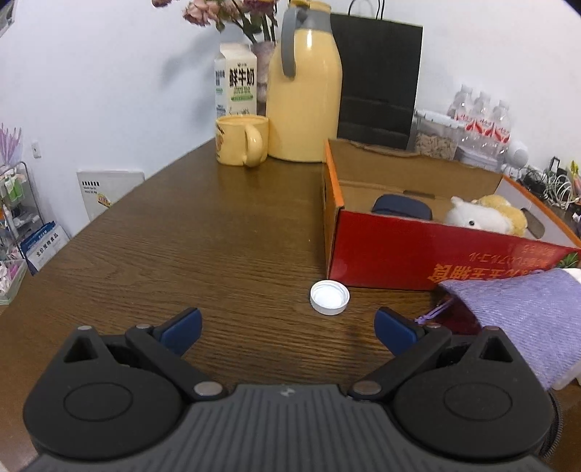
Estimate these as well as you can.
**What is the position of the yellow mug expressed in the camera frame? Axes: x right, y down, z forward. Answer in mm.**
(-77, -169, 419)

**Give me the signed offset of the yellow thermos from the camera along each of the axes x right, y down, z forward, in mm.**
(28, -251, 412)

